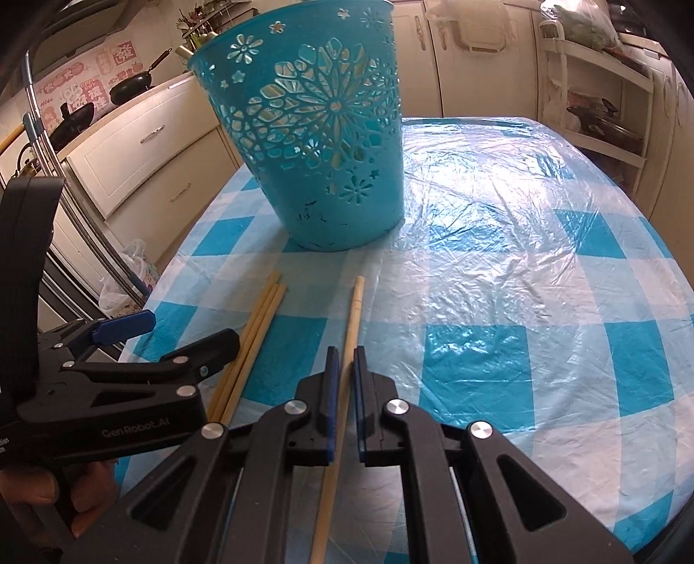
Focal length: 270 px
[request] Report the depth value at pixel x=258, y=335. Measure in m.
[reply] Maybe 0.150m.
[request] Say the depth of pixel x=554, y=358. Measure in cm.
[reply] It's about 9.9cm away.
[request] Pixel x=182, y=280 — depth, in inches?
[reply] That's 8.4in.
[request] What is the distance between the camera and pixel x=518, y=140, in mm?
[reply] I'd say 247mm.
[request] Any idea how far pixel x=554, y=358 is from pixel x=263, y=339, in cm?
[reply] Straight line: 16.1cm.
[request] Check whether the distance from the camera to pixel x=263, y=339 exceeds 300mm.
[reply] No.
